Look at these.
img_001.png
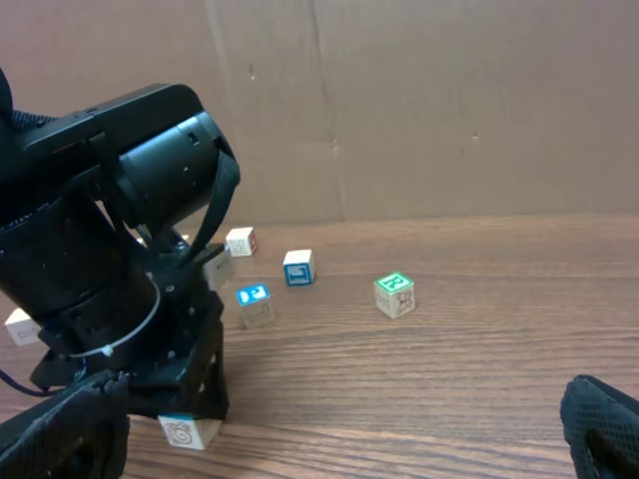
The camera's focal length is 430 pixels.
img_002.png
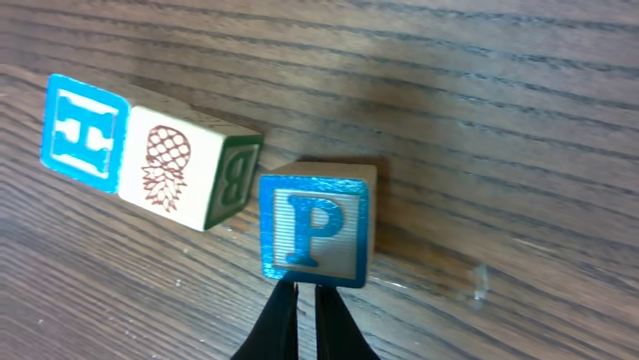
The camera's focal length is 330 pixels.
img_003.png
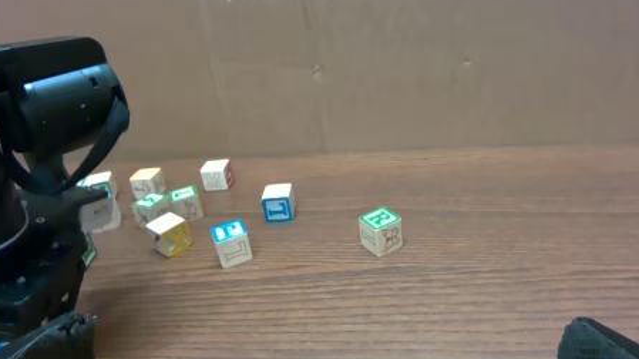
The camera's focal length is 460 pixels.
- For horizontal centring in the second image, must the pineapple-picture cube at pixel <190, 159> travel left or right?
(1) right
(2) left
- (1) right
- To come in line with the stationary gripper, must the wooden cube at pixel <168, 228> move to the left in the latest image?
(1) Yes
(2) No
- (2) No
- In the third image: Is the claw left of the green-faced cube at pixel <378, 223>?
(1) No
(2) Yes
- (2) Yes
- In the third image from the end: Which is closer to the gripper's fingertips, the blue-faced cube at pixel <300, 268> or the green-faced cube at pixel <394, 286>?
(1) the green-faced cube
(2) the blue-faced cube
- (1) the green-faced cube
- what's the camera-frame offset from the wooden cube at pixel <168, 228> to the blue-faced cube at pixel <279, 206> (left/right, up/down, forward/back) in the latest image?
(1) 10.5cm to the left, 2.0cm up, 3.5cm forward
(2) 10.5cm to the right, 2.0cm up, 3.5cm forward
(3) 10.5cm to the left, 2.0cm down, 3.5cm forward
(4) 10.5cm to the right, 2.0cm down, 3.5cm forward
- (2) 10.5cm to the right, 2.0cm up, 3.5cm forward
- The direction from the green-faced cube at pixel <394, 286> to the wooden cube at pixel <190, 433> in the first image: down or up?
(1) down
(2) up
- (1) down
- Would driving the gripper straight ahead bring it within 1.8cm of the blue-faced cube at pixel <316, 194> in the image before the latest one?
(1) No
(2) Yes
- (1) No
